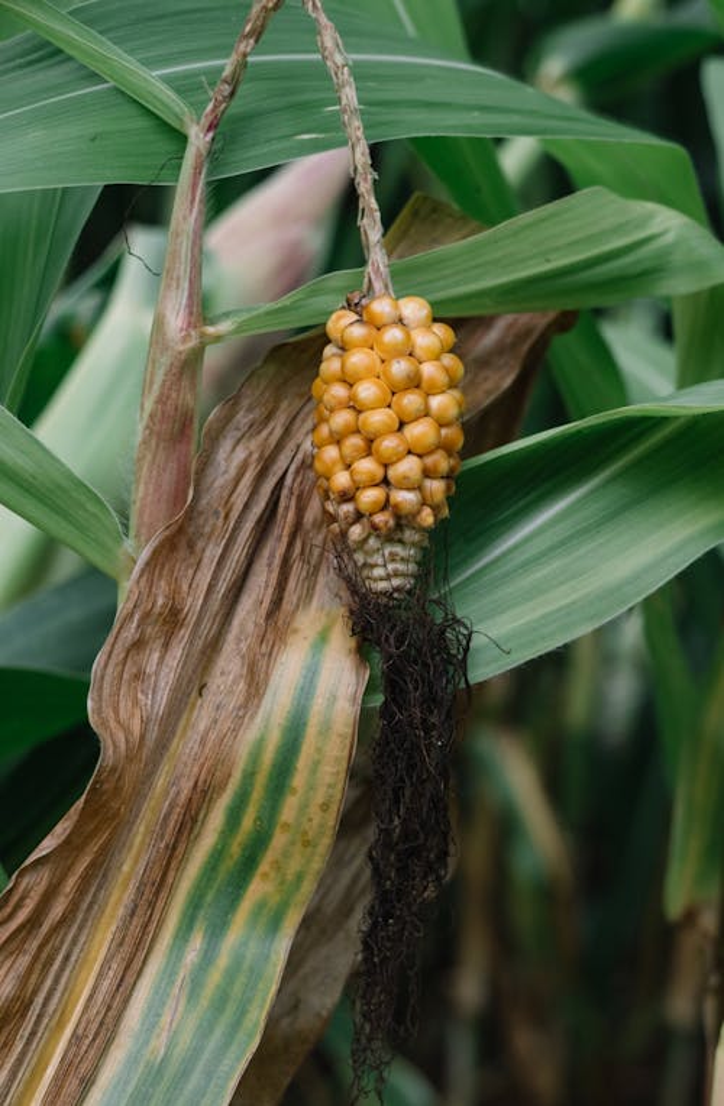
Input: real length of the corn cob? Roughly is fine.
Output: 7 centimeters
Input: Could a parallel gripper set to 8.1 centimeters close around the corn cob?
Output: Yes
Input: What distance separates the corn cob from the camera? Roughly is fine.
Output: 46 centimeters
